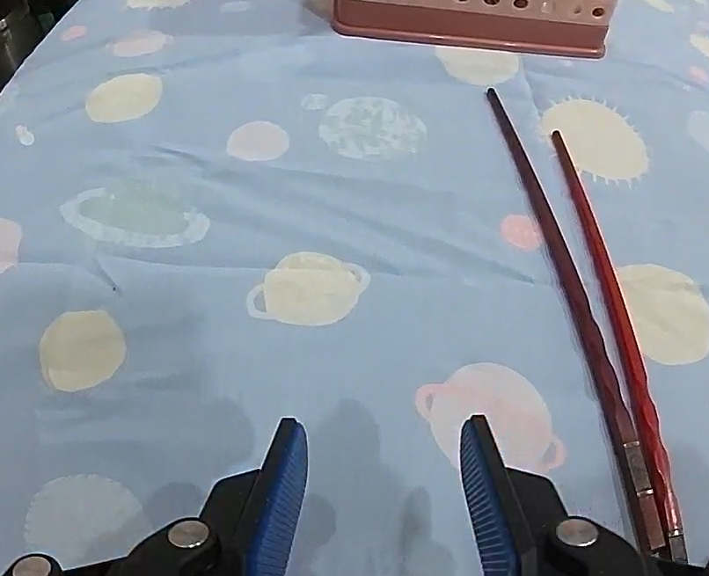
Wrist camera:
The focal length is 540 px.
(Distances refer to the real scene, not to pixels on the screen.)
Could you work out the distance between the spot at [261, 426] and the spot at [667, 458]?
14.1 centimeters
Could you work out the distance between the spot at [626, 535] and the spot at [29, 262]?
25.1 centimeters
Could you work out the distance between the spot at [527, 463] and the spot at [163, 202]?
17.8 centimeters
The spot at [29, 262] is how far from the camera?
20.1 centimeters
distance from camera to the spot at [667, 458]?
16.1 centimeters
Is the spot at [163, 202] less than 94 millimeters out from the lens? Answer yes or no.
no
